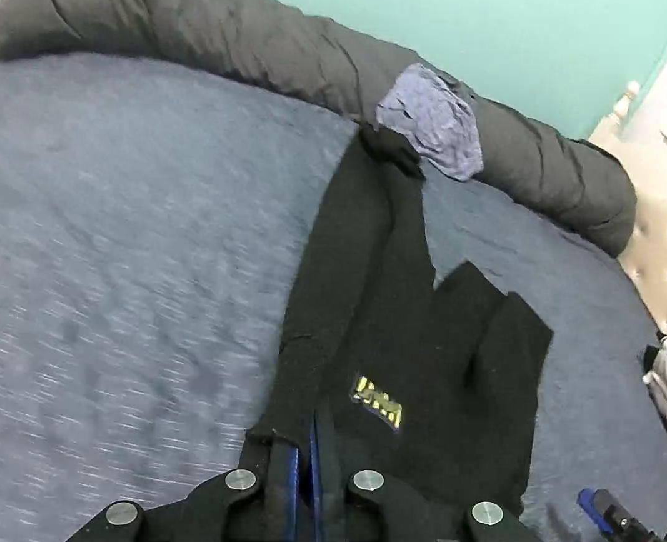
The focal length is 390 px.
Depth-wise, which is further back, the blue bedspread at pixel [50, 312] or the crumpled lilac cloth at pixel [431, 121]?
The crumpled lilac cloth
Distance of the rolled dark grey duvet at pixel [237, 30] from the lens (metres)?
0.635 metres
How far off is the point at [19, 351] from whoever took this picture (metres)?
0.193 metres
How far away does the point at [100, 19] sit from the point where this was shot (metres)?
0.499 metres
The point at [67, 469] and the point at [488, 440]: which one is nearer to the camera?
The point at [67, 469]
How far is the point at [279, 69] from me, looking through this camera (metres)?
0.681 metres
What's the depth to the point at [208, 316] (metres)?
0.295 metres
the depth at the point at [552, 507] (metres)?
0.306 metres
